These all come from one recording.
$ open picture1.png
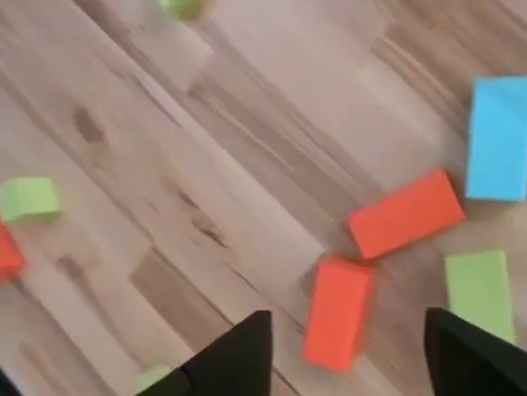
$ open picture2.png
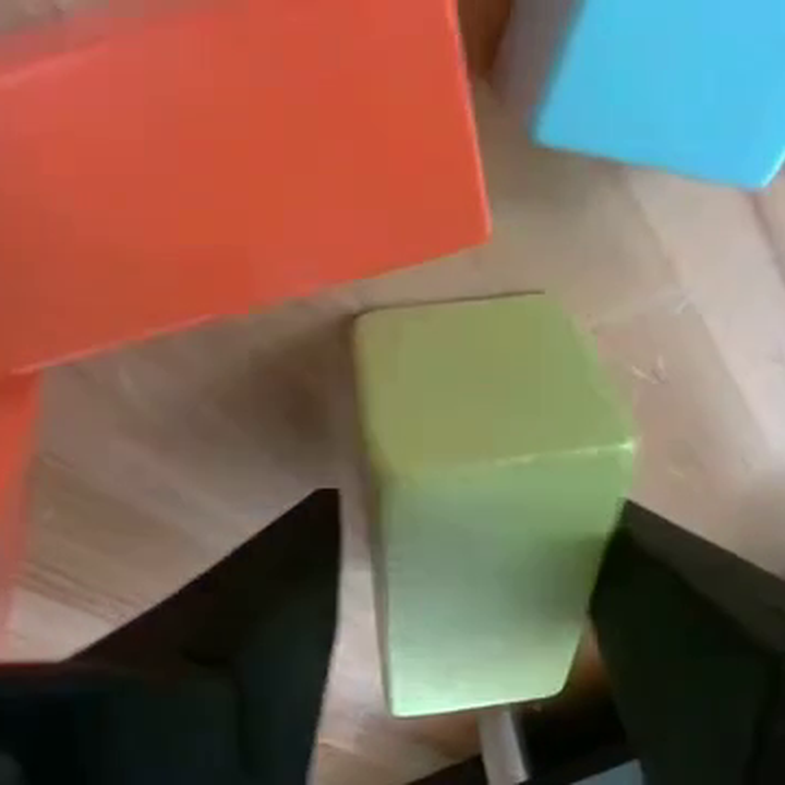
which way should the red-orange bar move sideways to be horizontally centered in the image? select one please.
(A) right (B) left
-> A
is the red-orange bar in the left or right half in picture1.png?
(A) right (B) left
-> A
